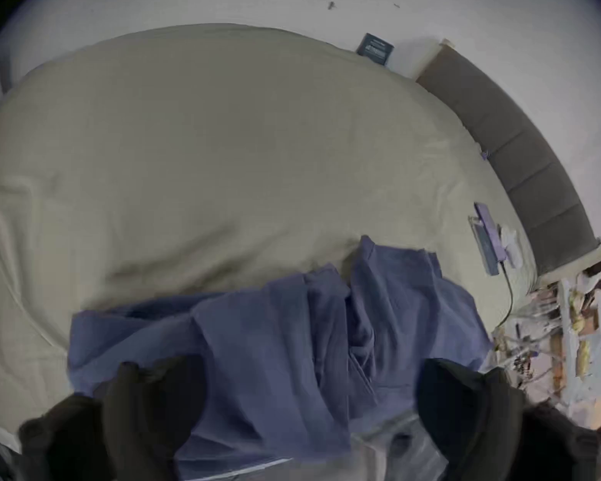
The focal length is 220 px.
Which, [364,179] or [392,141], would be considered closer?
[364,179]

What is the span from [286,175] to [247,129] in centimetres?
8.2

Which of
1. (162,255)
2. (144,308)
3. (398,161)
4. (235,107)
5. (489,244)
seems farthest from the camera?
(489,244)

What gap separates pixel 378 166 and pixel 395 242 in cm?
13.0

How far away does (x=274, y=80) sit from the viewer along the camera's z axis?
0.322 m

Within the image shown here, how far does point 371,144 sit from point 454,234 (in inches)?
9.03

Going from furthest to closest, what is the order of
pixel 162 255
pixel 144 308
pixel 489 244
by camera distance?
pixel 489 244
pixel 162 255
pixel 144 308

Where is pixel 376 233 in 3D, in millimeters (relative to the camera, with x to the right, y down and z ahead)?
(93, -9, 256)

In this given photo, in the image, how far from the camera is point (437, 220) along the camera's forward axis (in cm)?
33.7

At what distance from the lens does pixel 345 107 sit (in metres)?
0.365

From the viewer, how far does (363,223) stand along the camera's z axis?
0.830 ft

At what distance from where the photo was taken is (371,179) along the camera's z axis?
0.971ft

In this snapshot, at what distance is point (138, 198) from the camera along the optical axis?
0.531 feet

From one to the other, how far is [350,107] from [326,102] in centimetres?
5.7

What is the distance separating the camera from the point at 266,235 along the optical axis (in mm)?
197

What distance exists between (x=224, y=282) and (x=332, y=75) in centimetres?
53.1

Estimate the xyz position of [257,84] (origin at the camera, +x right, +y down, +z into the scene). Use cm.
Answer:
(-7.4, -25.8, 29.9)

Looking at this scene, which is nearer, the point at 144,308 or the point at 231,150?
the point at 144,308

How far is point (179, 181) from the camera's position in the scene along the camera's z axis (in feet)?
0.604

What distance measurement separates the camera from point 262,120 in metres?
0.261

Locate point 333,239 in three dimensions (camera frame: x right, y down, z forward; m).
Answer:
(0.034, -0.001, 0.225)

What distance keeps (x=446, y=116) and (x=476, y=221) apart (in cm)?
56.9

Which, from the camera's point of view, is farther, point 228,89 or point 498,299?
point 498,299
